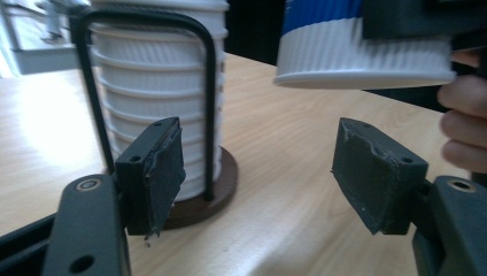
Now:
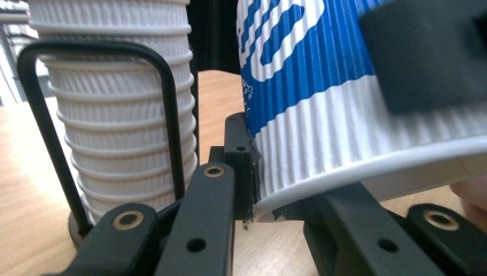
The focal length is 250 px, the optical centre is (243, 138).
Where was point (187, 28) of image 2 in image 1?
[226, 5]
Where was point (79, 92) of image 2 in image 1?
[127, 60]
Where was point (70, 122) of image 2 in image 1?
[113, 88]
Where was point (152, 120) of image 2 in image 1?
[191, 91]
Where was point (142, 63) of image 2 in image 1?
[189, 36]
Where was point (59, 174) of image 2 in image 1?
[99, 137]
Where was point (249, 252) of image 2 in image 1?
[268, 220]
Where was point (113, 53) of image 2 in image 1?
[164, 24]
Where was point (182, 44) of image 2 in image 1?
[220, 20]
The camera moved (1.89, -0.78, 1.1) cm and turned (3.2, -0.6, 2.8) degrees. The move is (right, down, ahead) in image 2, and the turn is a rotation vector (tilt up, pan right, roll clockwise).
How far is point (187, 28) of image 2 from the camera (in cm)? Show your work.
Match in image 1: (226, 5)
Lens distortion: small
With the camera's turn undone = (226, 5) rotated by (-3.2, 0.6, -2.8) degrees = (223, 23)
Disparity in x = 223 - 187 = 36 px
Pixels from centre = 223 - 243 = -20 px
Depth = (focal length * move right - pixels from centre * move ahead) / disparity = (250 * 1.89 - (-20) * 1.1) / 36 = (472.5 - (-22)) / 36 = 494.5 / 36 = 13.7 cm
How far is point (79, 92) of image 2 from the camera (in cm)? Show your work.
Match in image 1: (127, 60)
Lens distortion: small
With the camera's turn undone = (127, 60) rotated by (-3.2, 0.6, -2.8) degrees = (129, 81)
Disparity in x = 129 - 79 = 50 px
Pixels from centre = 129 - 243 = -114 px
Depth = (focal length * move right - pixels from centre * move ahead) / disparity = (250 * 1.89 - (-114) * 1.1) / 50 = (472.5 - (-125.4)) / 50 = 597.9 / 50 = 12.0 cm
